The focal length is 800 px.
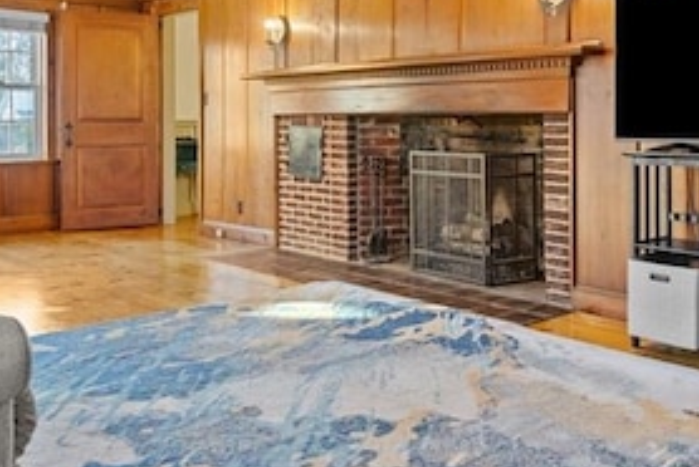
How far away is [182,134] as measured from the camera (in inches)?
366

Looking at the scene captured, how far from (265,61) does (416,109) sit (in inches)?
83.2

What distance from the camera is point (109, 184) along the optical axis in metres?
8.29

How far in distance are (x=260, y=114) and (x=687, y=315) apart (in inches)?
177

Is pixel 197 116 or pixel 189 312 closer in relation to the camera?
pixel 189 312

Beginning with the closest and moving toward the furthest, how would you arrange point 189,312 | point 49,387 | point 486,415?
point 486,415 < point 49,387 < point 189,312

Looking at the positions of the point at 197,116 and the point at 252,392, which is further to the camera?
the point at 197,116

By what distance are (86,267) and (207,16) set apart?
8.71 feet

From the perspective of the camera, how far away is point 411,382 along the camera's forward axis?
10.4ft

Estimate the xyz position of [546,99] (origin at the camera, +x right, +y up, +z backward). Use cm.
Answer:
(108, 73, -424)

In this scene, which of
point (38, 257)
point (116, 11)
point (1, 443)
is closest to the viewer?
point (1, 443)

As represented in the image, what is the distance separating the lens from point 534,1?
436 centimetres

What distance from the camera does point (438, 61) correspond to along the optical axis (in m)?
4.81

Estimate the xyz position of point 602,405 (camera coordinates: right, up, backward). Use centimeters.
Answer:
(90, -61, -283)

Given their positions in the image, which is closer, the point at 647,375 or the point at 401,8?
the point at 647,375

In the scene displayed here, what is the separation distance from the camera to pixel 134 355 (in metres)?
3.74

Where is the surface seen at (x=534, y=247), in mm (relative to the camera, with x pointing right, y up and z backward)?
(1202, -90, -5119)

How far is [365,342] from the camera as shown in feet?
12.3

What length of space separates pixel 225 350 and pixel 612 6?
2509mm

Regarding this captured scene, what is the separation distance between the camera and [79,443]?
2.81m

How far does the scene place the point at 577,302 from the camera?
169 inches

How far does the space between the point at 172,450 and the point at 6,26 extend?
6.42 meters

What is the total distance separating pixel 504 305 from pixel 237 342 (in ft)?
4.83
